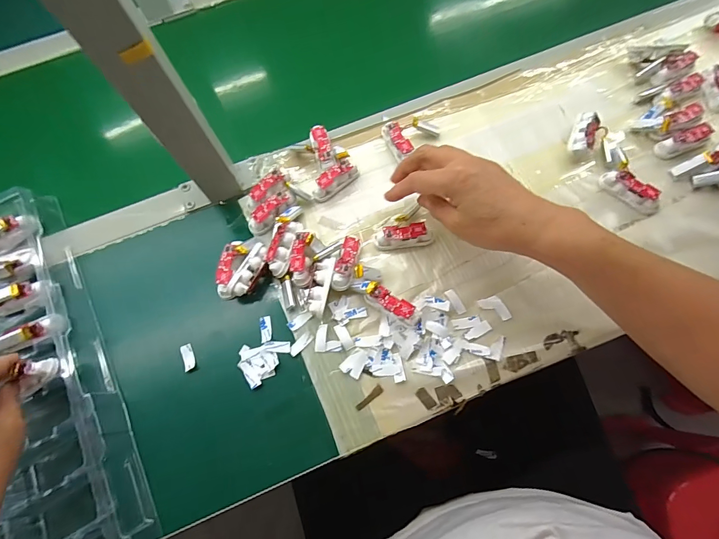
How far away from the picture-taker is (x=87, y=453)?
310 millimetres

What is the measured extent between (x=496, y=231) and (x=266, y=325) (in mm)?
234

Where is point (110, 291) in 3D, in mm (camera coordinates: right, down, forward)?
(-273, 24, 402)

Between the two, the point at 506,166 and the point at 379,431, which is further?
the point at 506,166

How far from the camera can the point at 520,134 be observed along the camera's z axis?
1.421 feet

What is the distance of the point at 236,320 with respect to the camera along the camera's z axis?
37.8 cm

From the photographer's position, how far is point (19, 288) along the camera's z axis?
1.213ft

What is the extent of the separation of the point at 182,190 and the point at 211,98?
39.3cm

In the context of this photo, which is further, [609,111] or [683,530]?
[683,530]

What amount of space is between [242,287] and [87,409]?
167 mm

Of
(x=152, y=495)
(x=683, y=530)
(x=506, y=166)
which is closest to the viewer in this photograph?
(x=152, y=495)

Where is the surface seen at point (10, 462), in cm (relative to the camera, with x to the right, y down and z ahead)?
(-26.0, 14.4, 27.4)

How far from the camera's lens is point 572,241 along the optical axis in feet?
0.894

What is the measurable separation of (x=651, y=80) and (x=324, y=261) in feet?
1.502

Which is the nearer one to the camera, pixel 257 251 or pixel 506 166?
pixel 257 251

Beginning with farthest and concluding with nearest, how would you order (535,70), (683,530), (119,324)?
1. (683,530)
2. (535,70)
3. (119,324)

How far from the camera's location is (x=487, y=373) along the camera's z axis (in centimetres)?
33.9

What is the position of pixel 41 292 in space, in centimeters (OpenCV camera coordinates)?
(-32.3, 2.4, 37.2)

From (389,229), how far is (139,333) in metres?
0.280

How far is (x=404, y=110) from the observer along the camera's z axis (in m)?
0.454

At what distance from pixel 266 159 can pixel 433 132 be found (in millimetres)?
199

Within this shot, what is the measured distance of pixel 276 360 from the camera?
357 millimetres

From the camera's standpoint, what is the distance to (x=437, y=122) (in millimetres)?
444
